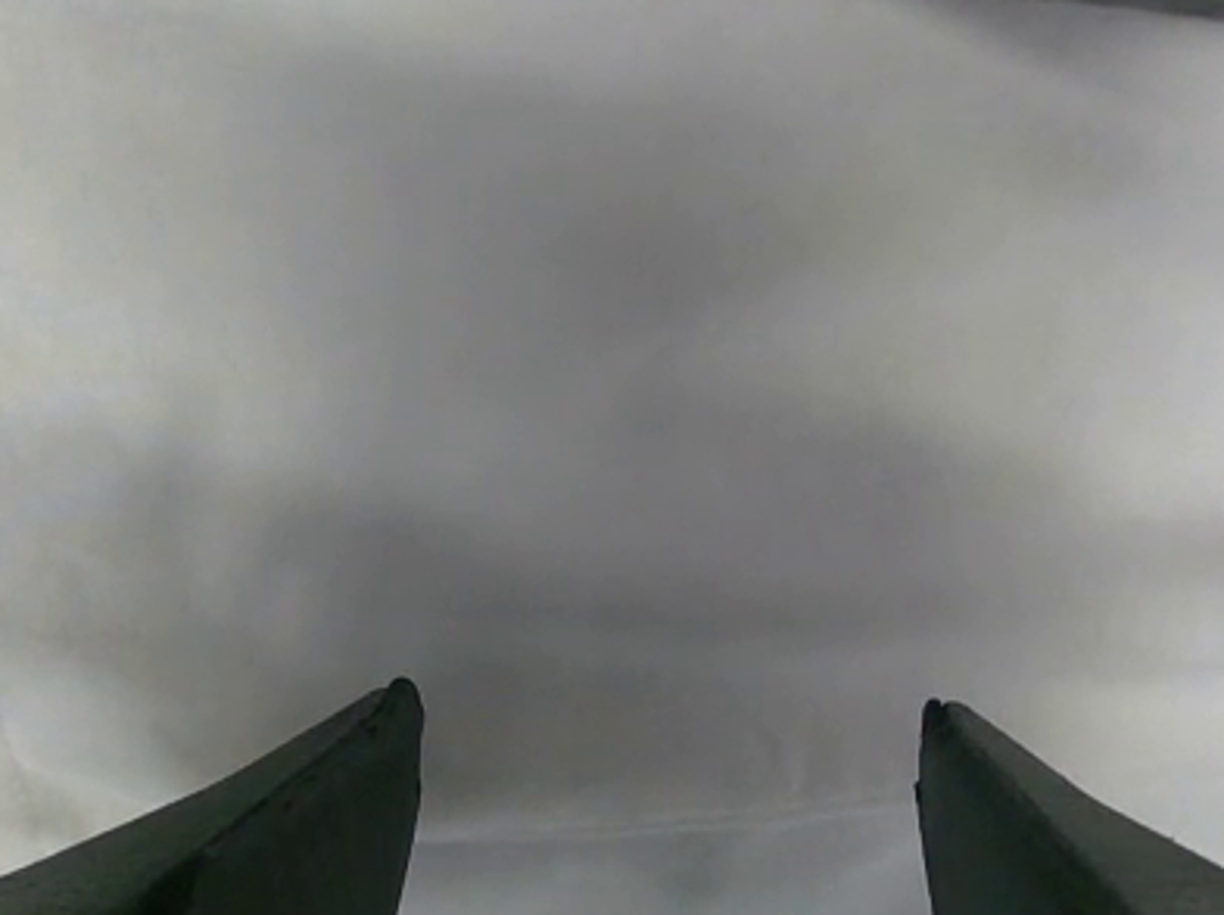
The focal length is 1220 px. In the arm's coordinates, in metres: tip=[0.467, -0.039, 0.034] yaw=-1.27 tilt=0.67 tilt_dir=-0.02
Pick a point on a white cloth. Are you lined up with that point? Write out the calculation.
White cloth: at (300, 275)
Going straight down, the gripper lands at: (640, 674)
Offset right in the picture ~ -0.040 m
Offset up in the picture ~ 0.052 m
Picture right, in the arm's axes = (cos(yaw), sin(yaw)) = (cos(-1.27), sin(-1.27)) = (0.296, -0.955)
Picture up, in the arm's axes = (-sin(yaw), cos(yaw)) = (0.955, 0.296)
Move = offset right * picture right + offset up * picture up = -0.040 * (0.296, -0.955) + 0.052 * (0.955, 0.296) = (0.038, 0.054) m
New position = tip + move = (0.467, -0.039) + (0.038, 0.054) = (0.505, 0.015) m
Length of the move = sqrt(0.038**2 + 0.054**2) = 0.066 m
Lined up (within 0.02 m)? 0.066 >= 0.02, so no
